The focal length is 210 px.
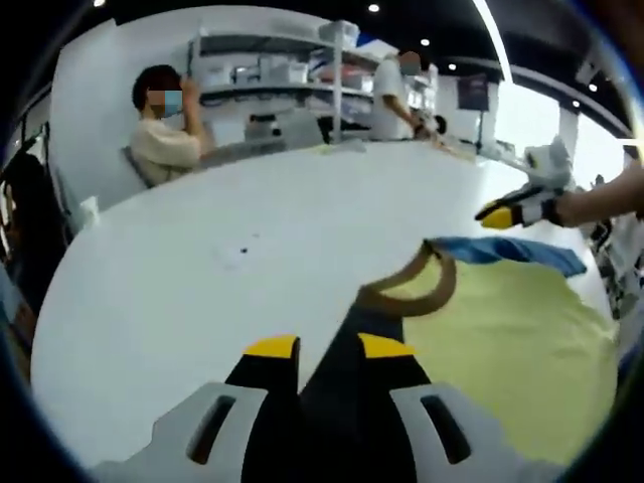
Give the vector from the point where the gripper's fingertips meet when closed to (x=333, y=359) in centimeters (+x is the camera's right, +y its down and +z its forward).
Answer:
(0.7, 3.7, 1.9)

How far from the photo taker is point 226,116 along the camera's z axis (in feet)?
6.214

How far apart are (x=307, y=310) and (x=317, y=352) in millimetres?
45

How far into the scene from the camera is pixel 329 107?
258.2 cm

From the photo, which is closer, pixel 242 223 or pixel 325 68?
pixel 242 223

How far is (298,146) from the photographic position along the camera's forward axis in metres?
1.551

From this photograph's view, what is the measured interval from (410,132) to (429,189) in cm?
120.0

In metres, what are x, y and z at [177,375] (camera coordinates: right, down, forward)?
(-0.121, 0.109, 0.116)

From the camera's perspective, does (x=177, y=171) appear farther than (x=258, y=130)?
No

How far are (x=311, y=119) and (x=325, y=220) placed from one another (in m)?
1.696

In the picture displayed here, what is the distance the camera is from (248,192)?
1.435ft

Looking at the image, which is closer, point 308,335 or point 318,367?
point 318,367

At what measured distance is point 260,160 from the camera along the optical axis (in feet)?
2.385

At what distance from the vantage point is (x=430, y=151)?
1088 mm

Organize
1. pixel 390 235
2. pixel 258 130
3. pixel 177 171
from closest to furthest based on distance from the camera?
1. pixel 390 235
2. pixel 177 171
3. pixel 258 130

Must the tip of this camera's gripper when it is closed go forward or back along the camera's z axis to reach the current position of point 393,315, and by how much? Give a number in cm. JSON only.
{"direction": "forward", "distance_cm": 5.1}

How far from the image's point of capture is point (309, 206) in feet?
1.224

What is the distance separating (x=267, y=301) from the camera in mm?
194

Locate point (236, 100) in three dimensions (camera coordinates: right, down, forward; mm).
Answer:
(-1023, -1611, 1883)

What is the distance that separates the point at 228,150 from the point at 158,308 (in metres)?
1.889

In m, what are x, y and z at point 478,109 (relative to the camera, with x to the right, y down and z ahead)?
(1.371, -1.202, 1.288)

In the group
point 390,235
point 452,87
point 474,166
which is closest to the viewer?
point 390,235

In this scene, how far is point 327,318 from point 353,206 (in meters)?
0.238

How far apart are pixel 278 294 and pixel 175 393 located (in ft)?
0.457

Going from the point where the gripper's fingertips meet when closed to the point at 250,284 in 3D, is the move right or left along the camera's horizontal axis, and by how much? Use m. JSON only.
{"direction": "left", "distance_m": 0.078}

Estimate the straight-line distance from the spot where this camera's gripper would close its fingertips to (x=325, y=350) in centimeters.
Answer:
4.5

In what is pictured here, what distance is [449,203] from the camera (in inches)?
16.15
